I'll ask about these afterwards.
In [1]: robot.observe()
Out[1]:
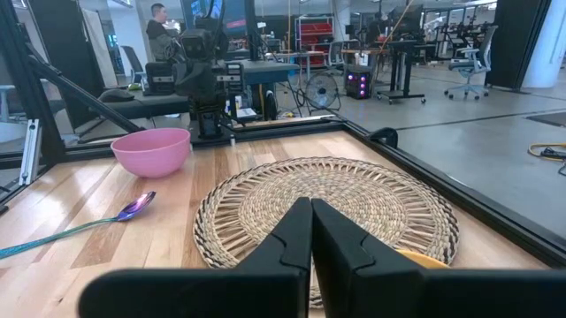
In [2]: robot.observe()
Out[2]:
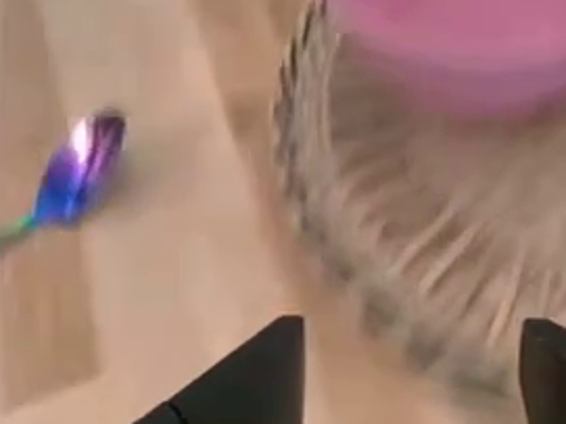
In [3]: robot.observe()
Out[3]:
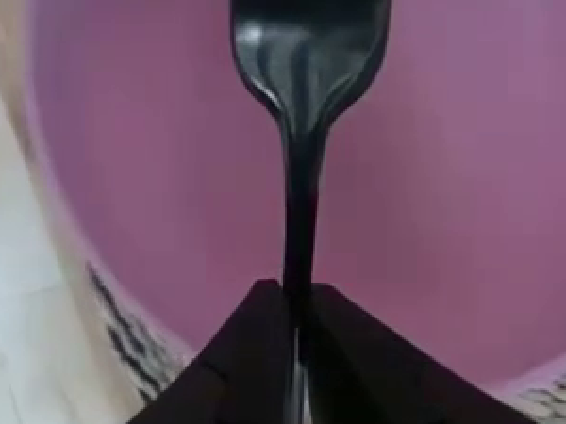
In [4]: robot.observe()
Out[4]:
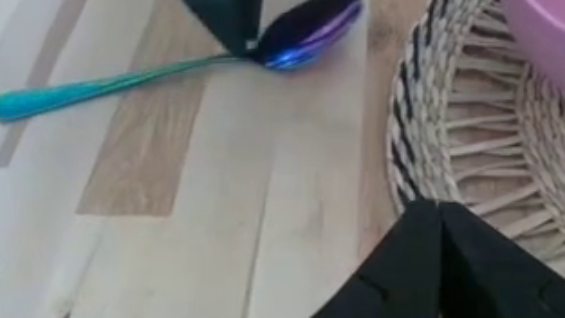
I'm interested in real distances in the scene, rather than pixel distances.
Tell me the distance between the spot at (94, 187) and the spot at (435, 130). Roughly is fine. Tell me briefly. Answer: Best guess: 17 centimeters.
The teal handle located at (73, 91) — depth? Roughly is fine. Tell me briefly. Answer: 34 centimeters, roughly.
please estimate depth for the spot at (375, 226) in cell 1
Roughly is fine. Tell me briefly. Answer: Roughly 39 centimeters from the viewpoint.
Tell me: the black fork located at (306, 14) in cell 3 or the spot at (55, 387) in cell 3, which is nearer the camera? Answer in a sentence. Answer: The black fork located at (306, 14) in cell 3 is the nearer one.
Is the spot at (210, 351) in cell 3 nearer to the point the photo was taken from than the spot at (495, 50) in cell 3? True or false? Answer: true
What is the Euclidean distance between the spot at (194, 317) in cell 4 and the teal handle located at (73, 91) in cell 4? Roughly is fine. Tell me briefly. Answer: Approximately 15 centimeters.
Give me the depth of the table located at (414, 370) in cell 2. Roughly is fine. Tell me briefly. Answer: It's roughly 27 centimeters from the lens.
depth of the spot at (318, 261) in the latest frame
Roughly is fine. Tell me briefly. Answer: That's 26 centimeters.
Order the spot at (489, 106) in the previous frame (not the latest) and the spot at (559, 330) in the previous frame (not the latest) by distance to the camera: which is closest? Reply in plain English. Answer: Should be the spot at (559, 330) in the previous frame (not the latest).
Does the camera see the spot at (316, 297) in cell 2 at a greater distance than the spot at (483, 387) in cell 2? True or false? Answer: true
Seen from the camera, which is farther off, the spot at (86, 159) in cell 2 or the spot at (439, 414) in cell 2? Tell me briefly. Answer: The more distant is the spot at (86, 159) in cell 2.
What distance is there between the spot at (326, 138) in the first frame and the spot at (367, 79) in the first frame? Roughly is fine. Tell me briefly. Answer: Roughly 468 centimeters.
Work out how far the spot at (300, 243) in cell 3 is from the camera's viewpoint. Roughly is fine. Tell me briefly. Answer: The spot at (300, 243) in cell 3 sits about 10 centimeters away.
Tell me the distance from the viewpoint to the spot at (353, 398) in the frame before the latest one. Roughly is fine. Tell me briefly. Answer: Looks like 7 centimeters.
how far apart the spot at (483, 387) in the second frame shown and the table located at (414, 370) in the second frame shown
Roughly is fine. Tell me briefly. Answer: I get 3 centimeters.
